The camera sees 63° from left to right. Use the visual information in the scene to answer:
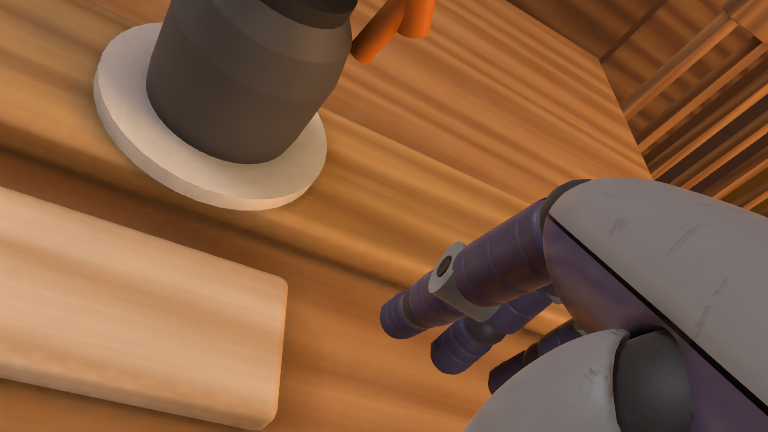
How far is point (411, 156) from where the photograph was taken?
624 mm

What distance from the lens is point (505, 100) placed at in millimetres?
913

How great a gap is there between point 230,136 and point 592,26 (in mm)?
1887

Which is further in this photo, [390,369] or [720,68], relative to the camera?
[720,68]

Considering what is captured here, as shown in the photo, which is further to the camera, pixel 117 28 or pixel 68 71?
pixel 117 28

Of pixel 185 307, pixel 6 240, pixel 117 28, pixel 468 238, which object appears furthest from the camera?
pixel 468 238

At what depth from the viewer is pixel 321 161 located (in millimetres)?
520

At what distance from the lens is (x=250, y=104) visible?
1.367 ft

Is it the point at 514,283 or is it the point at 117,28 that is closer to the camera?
the point at 514,283

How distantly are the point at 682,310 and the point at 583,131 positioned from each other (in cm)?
98.3

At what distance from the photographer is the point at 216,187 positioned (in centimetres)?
43.9

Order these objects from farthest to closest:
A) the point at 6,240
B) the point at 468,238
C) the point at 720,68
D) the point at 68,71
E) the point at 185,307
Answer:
the point at 720,68 → the point at 468,238 → the point at 68,71 → the point at 185,307 → the point at 6,240

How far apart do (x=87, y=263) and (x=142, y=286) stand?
3.4 centimetres

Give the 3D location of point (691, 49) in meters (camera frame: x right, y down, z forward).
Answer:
(0.569, -0.308, 1.154)

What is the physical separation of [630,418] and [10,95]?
44.4 cm

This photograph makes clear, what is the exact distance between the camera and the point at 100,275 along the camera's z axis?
37.6 cm

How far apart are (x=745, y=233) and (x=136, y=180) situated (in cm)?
42.5

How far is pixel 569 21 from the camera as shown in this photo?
6.682 ft

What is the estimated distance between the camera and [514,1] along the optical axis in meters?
1.978

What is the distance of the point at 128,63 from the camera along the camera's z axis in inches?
18.29

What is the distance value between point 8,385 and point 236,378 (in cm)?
12.2

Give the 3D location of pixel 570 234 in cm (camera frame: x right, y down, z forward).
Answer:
(3.3, 0.3, 11.2)

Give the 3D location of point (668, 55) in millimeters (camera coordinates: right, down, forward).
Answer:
(980, -553, 2146)
